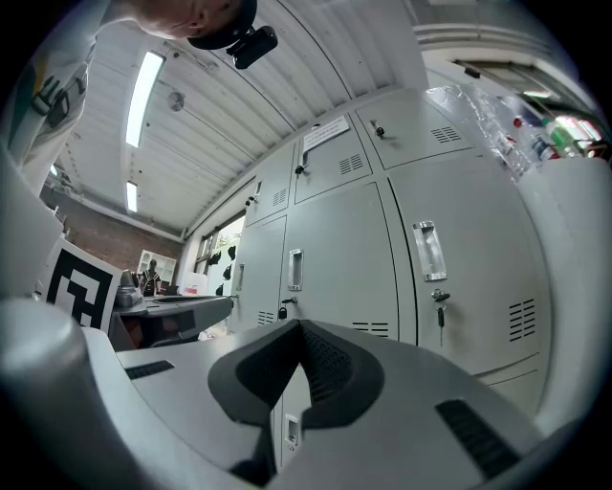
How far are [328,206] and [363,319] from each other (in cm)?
28.2

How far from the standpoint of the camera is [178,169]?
170.8 centimetres

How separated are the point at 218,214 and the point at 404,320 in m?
3.146

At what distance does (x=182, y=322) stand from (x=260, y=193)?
652 millimetres

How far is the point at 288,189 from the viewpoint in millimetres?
522

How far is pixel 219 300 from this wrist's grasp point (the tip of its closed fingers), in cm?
9.2

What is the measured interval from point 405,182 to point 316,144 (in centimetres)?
40.6

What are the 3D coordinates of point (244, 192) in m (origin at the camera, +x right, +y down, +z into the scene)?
(-0.911, -0.851, 2.044)

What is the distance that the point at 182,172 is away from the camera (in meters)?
1.786

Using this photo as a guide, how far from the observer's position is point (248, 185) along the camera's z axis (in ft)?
6.377

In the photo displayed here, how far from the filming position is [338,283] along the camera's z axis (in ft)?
0.952

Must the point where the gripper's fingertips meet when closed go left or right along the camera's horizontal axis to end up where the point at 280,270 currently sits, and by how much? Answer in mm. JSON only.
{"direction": "left", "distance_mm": 59}

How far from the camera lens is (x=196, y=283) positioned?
148.6 cm

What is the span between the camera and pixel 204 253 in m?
3.243

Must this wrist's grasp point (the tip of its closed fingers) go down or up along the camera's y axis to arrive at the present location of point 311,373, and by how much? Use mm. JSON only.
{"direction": "down", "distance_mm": 39}

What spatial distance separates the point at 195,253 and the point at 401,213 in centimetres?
426.6

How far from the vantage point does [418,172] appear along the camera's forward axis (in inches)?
9.83

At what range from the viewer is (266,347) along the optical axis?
0.070 metres

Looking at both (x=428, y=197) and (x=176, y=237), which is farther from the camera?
(x=176, y=237)

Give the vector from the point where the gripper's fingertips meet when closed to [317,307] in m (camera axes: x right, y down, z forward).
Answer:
(0.038, 0.076, 0.192)

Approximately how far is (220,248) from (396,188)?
2977 mm

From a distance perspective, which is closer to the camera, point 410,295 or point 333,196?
point 410,295

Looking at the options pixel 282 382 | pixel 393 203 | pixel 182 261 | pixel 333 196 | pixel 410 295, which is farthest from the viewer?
pixel 182 261

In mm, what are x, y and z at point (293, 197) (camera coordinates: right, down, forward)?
(-37, -176, 483)

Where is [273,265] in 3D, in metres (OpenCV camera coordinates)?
(-0.094, 0.053, 0.432)

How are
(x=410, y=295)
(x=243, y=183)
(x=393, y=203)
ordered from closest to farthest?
(x=410, y=295)
(x=393, y=203)
(x=243, y=183)

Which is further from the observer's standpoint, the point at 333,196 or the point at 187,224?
the point at 187,224
